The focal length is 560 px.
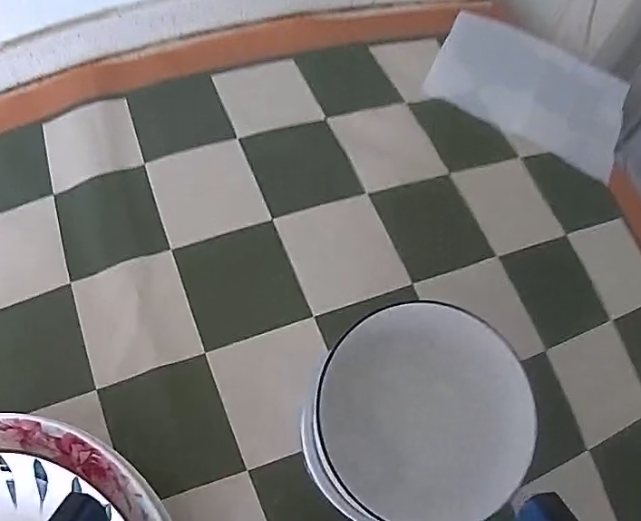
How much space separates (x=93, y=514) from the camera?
0.335 feet

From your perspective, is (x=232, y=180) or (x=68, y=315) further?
(x=232, y=180)

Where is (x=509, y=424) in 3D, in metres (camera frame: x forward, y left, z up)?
(0.251, -0.092, -0.077)

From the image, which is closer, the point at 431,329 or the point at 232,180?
the point at 431,329

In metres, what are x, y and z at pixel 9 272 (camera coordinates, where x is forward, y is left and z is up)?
(0.345, 0.215, -0.002)

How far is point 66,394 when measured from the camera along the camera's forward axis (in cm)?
31.5

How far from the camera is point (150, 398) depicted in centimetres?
32.2

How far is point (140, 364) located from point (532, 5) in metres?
0.556

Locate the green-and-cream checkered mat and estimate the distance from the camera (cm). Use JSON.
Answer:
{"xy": [169, 233], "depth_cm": 37.3}

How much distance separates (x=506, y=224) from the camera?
1.362 ft

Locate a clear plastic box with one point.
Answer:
(532,88)

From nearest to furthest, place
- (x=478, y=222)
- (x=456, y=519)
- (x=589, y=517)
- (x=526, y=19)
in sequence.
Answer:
1. (x=456, y=519)
2. (x=589, y=517)
3. (x=478, y=222)
4. (x=526, y=19)

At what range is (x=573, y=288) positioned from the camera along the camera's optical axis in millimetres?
400

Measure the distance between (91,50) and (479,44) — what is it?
13.94 inches

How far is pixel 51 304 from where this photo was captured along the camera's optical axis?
340 millimetres

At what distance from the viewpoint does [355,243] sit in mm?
389

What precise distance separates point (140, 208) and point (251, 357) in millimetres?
135

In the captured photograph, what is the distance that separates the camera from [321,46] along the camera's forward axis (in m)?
0.477

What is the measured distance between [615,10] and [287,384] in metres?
0.485
